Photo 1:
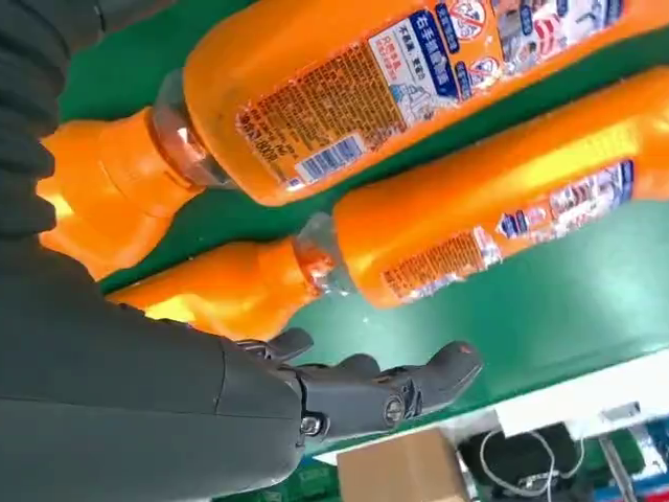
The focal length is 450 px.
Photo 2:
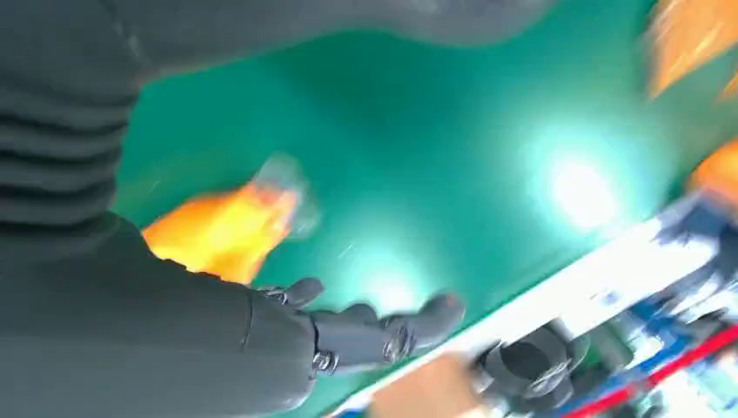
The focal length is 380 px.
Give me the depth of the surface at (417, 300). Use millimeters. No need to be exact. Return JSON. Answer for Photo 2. {"result_mm": 556}
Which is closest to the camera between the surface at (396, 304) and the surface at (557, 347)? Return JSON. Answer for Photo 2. {"result": "surface at (396, 304)"}
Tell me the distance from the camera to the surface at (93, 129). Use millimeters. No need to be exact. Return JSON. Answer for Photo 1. {"result_mm": 246}
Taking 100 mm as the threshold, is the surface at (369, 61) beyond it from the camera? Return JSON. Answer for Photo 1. {"result": true}
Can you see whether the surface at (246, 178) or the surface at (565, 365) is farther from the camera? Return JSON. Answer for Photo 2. {"result": "surface at (565, 365)"}
